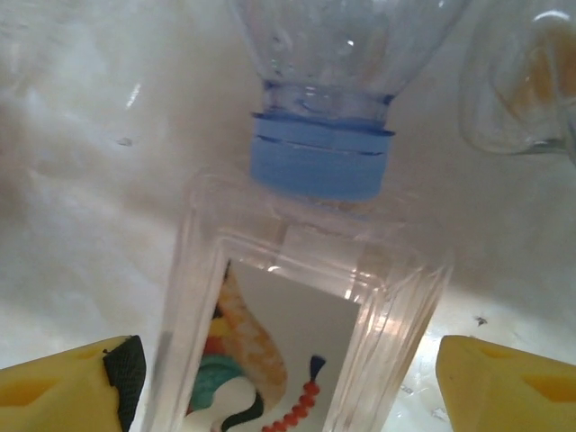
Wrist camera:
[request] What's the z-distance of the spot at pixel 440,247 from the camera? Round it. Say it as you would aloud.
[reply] Eleven centimetres.
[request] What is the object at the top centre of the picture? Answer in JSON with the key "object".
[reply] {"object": "clear plastic bottle, upside down in the view"}
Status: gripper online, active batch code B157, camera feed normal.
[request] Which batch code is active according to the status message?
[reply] The active batch code is B157.
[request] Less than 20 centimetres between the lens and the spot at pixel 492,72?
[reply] Yes.
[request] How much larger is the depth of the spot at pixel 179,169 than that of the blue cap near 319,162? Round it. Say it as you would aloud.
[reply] Six centimetres.
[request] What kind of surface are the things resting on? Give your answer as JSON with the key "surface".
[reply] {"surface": "a pale, mottled, shiny surface"}
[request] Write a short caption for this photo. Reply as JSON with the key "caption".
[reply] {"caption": "A plastic bottle and a clear container seen between two yellow gripper fingers"}
